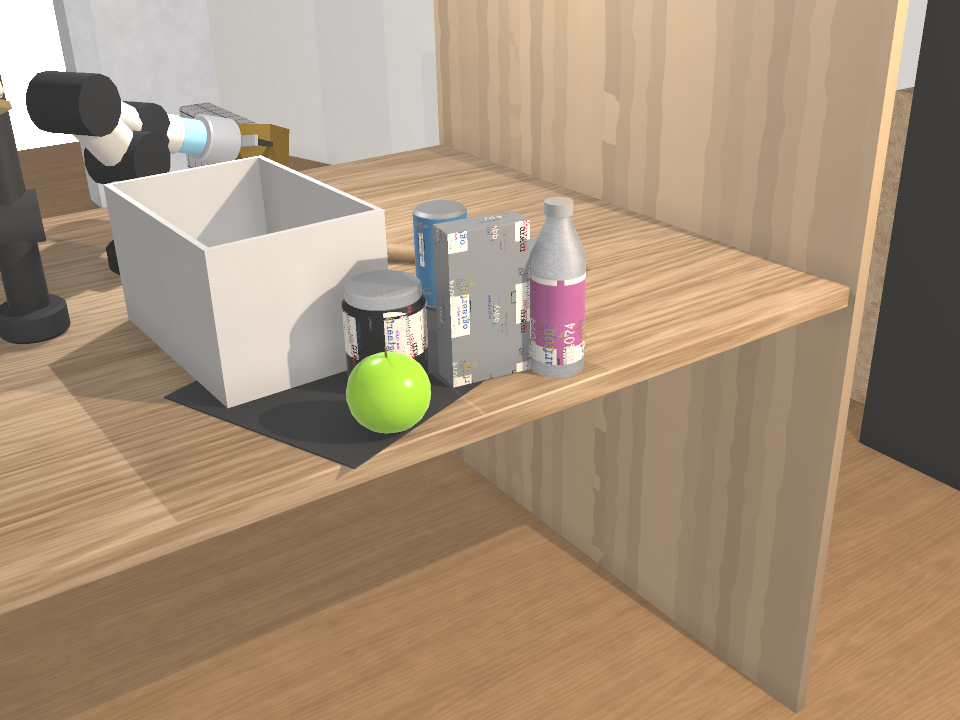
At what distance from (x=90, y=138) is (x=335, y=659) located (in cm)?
94.1

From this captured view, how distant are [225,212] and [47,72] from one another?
27.5cm

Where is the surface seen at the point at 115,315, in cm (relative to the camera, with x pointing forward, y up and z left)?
(128.7, 5.6, 45.6)

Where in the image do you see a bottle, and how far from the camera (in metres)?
(557, 294), 1.060 metres

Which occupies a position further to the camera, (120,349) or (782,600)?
(782,600)

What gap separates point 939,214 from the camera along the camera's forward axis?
6.665 ft

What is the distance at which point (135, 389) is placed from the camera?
110.1cm

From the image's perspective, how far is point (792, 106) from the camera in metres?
1.312

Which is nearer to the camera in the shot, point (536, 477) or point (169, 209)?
point (169, 209)

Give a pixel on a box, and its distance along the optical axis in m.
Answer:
[482,297], 1.054 m

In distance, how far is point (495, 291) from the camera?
3.470 ft

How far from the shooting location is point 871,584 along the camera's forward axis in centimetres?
189.5

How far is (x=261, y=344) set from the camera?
1.051m

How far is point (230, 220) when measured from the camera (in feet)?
4.272

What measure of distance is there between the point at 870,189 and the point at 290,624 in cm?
120.9

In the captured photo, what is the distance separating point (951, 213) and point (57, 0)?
3290mm

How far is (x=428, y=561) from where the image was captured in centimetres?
199.0

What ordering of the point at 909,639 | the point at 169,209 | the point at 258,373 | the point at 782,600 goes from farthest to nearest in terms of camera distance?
the point at 909,639 → the point at 782,600 → the point at 169,209 → the point at 258,373

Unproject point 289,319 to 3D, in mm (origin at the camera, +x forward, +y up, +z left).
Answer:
(1061, 42, 196)
